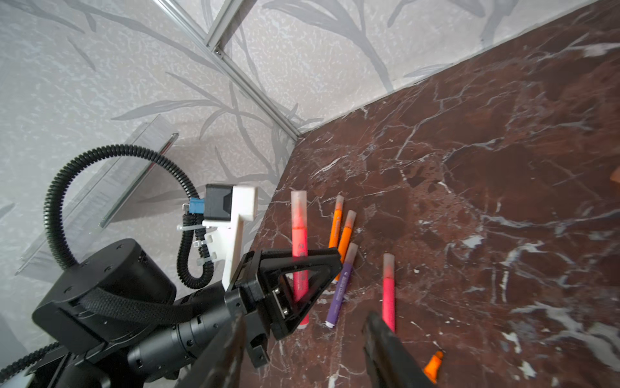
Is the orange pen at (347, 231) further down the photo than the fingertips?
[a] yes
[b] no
b
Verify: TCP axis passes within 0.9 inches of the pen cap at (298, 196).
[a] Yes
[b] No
a
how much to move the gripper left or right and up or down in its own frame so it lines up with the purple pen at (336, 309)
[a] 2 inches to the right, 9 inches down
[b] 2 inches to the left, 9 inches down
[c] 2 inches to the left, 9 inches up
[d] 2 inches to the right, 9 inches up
a
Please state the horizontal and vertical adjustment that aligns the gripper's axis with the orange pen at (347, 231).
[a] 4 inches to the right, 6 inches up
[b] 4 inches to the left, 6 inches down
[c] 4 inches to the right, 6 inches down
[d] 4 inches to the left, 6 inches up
c
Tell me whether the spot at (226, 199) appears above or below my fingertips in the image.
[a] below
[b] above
b
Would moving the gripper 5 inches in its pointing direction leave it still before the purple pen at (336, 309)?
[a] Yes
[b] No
a
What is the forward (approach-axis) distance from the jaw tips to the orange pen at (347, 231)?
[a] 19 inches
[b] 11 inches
b
